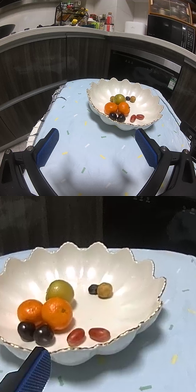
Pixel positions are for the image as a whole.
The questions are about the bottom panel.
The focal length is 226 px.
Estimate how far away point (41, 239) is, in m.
0.741
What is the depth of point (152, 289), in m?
0.340
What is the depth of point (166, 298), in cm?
40.0
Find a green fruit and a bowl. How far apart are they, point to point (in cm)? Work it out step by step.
Green fruit: pixel (60, 290), depth ≈ 33.1 cm
Bowl: pixel (126, 304), depth ≈ 36.9 cm
Offset across the image ≈ 10.2 cm
Depth offset = 36.9 - 33.1 = 3.8 cm
Distance = sqrt(offset across the image^2 + depth offset^2) = sqrt(10.2^2 + 3.8^2) = 10.9 cm
